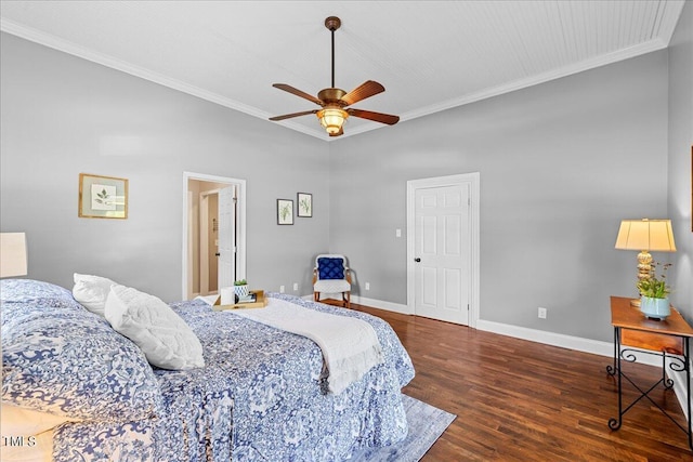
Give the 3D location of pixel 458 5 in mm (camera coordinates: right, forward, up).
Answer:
(885, 2436, 1779)

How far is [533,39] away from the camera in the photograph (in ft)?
9.39

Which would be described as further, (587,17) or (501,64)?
(501,64)

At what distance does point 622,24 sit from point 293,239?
448 centimetres

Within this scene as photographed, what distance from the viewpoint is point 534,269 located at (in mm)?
3574

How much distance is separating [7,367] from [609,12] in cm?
412

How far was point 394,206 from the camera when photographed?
486 centimetres

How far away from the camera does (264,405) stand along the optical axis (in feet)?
4.53

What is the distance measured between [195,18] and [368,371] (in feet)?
10.0

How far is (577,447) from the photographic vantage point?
188 cm

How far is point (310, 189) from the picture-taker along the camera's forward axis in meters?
5.35

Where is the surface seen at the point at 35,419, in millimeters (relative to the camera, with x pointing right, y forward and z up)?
(-948, 939, -574)

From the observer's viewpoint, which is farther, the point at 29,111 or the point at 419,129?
the point at 419,129

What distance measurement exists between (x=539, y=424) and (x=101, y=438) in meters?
2.46

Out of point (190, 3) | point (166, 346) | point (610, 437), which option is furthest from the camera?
point (190, 3)

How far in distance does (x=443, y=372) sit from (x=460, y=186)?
2424mm

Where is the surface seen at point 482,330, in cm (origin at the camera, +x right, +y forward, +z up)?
(173, 392, -127)

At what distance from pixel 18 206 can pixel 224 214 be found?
7.17 feet

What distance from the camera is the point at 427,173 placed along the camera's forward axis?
14.7 feet

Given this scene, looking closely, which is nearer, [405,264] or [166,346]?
[166,346]

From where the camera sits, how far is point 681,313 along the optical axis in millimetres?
2398

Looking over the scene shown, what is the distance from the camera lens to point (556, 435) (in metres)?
1.99

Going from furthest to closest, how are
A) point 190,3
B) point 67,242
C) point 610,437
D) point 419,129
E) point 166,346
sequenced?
point 419,129, point 67,242, point 190,3, point 610,437, point 166,346
